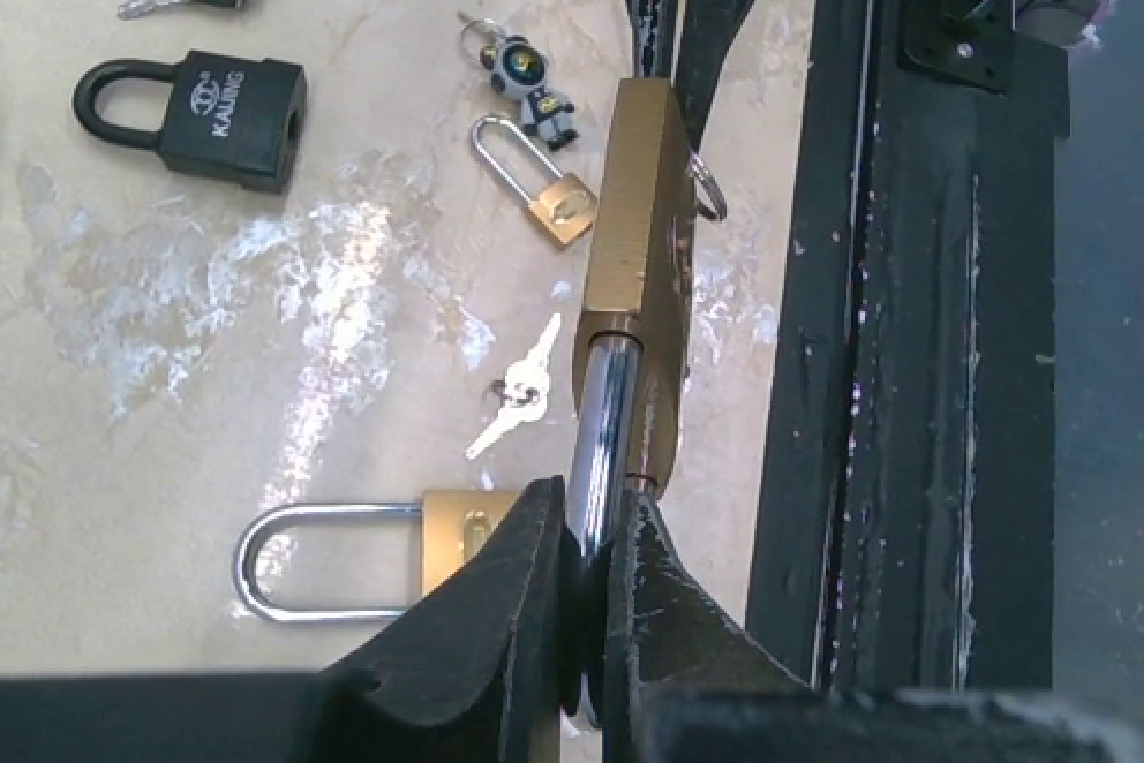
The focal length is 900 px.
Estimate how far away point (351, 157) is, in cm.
40.7
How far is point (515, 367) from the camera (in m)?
0.397
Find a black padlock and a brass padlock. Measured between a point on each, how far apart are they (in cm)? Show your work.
Black padlock: at (236, 111), depth ≈ 37.1 cm
Brass padlock: at (563, 206), depth ≈ 41.8 cm
Gap across the image ≈ 13.6 cm
Depth gap = 41.8 − 37.1 = 4.7 cm
Total distance = √(gap across the image² + depth gap²) = √(13.6² + 4.7²) = 14.4 cm
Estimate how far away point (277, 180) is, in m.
0.376
